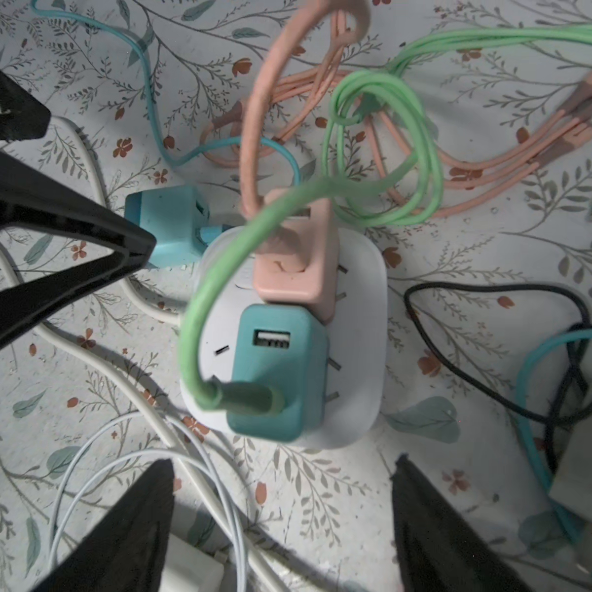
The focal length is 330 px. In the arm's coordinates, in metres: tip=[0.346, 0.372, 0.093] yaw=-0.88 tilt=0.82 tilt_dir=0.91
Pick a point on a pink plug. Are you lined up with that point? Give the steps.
Pink plug: pixel (300, 261)
Where the gripper would land if lowered straight down: (315, 447)
Gap right in the picture ≈ 0.009 m (measured parallel to the ground, though from here the point appears left of the landing spot)
Gap up in the picture ≈ 0.059 m
Picture right, in the arm's axes = (cos(yaw), sin(yaw)) = (cos(-0.88), sin(-0.88)) = (0.637, -0.771)
Picture up, in the arm's axes = (-sin(yaw), cos(yaw)) = (0.771, 0.637)
Move = gap right * picture right + gap up * picture up = 0.009 * (0.637, -0.771) + 0.059 * (0.771, 0.637) = (0.051, 0.031) m
Goal = tip + move = (0.346, 0.372) + (0.051, 0.031) = (0.397, 0.403) m
Length of the move = sqrt(0.051^2 + 0.031^2) = 0.060 m
Lined up (within 0.02 m)? 0.060 >= 0.02, so no
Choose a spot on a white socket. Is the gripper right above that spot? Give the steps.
White socket: pixel (363, 287)
Where the gripper would land if lowered straight down: (315, 447)
Gap right in the picture ≈ 0.030 m
Gap up in the picture ≈ 0.067 m
Picture right, in the arm's axes = (cos(yaw), sin(yaw)) = (cos(-0.88), sin(-0.88)) = (0.637, -0.771)
Picture up, in the arm's axes = (-sin(yaw), cos(yaw)) = (0.771, 0.637)
Move = gap right * picture right + gap up * picture up = 0.030 * (0.637, -0.771) + 0.067 * (0.771, 0.637) = (0.071, 0.020) m
Goal = tip + move = (0.346, 0.372) + (0.071, 0.020) = (0.417, 0.392) m
Length of the move = sqrt(0.071^2 + 0.020^2) = 0.074 m
Lined up (within 0.02 m)? 0.074 >= 0.02, so no
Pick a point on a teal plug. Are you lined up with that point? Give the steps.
Teal plug: pixel (276, 369)
Where the gripper would land if lowered straight down: (315, 447)
Gap right in the picture ≈ -0.001 m
Gap up in the picture ≈ 0.029 m
Picture right, in the arm's axes = (cos(yaw), sin(yaw)) = (cos(-0.88), sin(-0.88)) = (0.637, -0.771)
Picture up, in the arm's axes = (-sin(yaw), cos(yaw)) = (0.771, 0.637)
Move = gap right * picture right + gap up * picture up = -0.001 * (0.637, -0.771) + 0.029 * (0.771, 0.637) = (0.022, 0.019) m
Goal = tip + move = (0.346, 0.372) + (0.022, 0.019) = (0.368, 0.391) m
Length of the move = sqrt(0.022^2 + 0.019^2) = 0.029 m
Lined up (within 0.02 m)? 0.029 >= 0.02, so no
